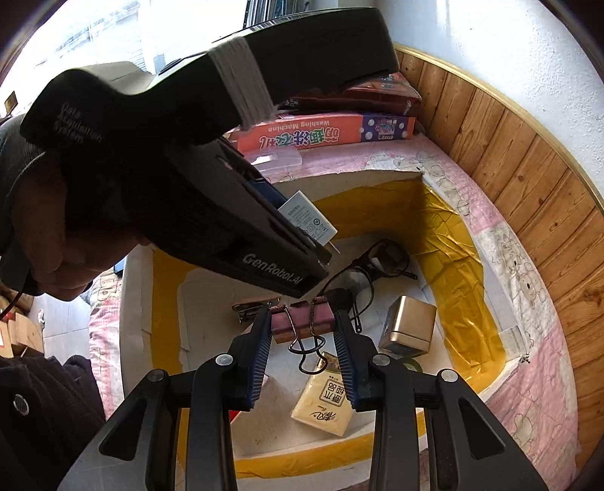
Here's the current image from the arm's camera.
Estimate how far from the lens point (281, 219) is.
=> About 10.2 cm.
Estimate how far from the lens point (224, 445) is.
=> About 4.4 cm.
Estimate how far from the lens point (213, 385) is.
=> About 6.3 cm.
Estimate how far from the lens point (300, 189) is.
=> About 20.8 cm.
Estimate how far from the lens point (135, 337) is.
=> About 12.9 cm.
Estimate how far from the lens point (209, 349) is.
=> About 22.8 cm.
